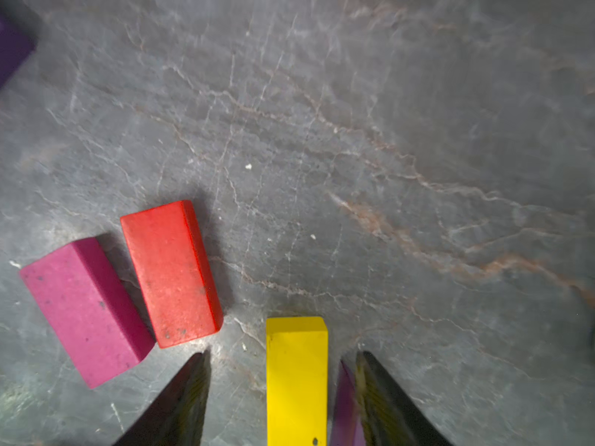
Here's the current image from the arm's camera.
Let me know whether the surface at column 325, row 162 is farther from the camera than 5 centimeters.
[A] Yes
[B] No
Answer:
[A]
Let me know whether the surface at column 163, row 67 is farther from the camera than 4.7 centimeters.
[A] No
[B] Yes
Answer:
[B]
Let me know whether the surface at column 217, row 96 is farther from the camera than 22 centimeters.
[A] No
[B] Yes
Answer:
[A]
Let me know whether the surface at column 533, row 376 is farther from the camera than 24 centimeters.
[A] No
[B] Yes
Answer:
[A]
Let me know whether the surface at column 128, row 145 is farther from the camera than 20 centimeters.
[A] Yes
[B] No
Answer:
[B]
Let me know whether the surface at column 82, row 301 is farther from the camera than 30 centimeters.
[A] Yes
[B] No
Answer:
[B]
